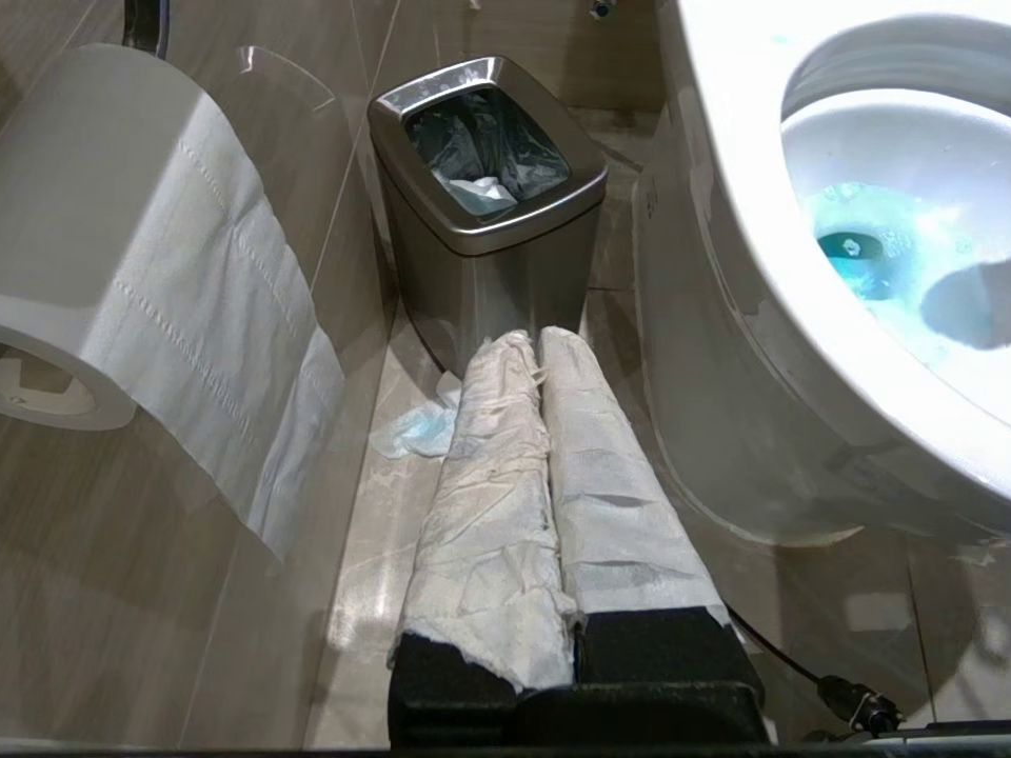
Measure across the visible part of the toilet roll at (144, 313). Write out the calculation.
True size ~ 11.1 cm
Opposite edges: (86, 429), (235, 133)
Apparent size = sqrt((235 - 86)**2 + (429 - 133)**2) = 331 px
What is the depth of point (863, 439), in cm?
38.9
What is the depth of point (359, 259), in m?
0.740
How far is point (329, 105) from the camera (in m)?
0.601
